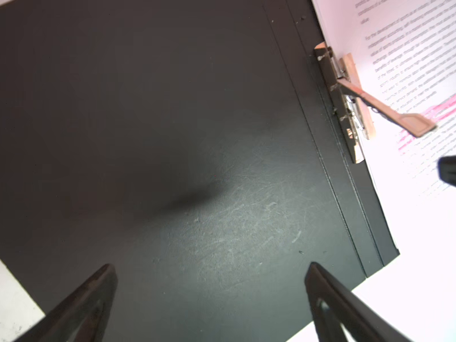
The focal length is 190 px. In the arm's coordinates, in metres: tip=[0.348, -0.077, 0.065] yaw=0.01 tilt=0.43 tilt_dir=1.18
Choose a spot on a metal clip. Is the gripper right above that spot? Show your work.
Metal clip: at (347, 97)
Spot straight below the gripper: (192, 233)
Gap right in the picture: about 0.131 m
Gap up in the picture: about 0.102 m
Picture right, in the arm's axes = (cos(yaw), sin(yaw)) = (cos(0.01), sin(0.01)) = (1.000, 0.010)
Picture up, in the arm's axes = (-sin(yaw), cos(yaw)) = (-0.010, 1.000)
Move = gap right * picture right + gap up * picture up = 0.131 * (1.000, 0.010) + 0.102 * (-0.010, 1.000) = (0.130, 0.103) m
New position = tip + move = (0.348, -0.077) + (0.130, 0.103) = (0.478, 0.026) m
Distance to move = sqrt(0.130^2 + 0.103^2) = 0.166 m
Lined up (within 0.02 m)? 0.166 >= 0.02, so no
